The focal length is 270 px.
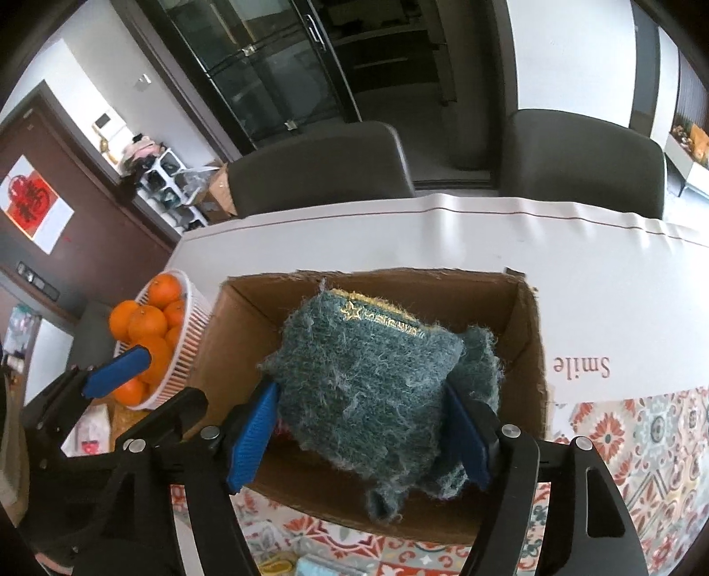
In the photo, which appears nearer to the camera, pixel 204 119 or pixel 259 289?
pixel 259 289

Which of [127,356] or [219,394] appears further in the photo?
[219,394]

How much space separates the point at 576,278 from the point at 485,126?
1.285 meters

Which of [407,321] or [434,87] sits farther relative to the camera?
[434,87]

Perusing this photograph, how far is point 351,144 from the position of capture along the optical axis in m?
0.380

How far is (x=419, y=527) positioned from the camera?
98 mm

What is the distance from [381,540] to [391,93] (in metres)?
3.259

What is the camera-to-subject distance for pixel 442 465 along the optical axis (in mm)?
96

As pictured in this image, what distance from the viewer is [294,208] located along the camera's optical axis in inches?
19.49

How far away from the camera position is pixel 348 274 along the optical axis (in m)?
0.182

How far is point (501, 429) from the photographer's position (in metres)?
0.073

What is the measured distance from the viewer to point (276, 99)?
1.055 meters

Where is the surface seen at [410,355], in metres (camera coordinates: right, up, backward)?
(0.021, -0.020, -0.107)

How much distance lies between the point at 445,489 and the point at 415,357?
6.0 centimetres

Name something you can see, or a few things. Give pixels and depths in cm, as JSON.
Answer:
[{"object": "box", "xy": [527, 350], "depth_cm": 13.7}]

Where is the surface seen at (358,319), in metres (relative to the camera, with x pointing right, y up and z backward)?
(0.000, -0.006, -0.109)

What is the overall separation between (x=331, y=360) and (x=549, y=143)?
46.8 centimetres

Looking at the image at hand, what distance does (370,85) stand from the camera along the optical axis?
2.262 meters
